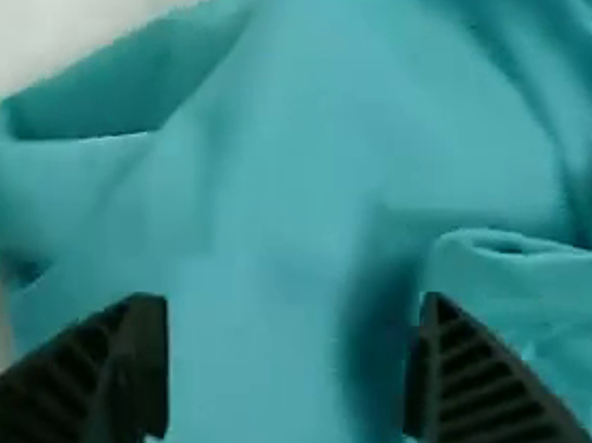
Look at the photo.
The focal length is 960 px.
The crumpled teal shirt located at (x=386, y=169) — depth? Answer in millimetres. 216 mm.
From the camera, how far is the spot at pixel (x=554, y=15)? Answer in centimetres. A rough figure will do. 21 cm.
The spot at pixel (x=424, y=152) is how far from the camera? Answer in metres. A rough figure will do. 0.22 m.
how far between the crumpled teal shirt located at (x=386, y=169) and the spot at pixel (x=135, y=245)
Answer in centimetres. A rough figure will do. 6 cm.
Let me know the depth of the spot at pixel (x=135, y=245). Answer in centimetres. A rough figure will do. 21 cm.
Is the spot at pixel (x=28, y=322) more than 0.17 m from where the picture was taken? Yes.
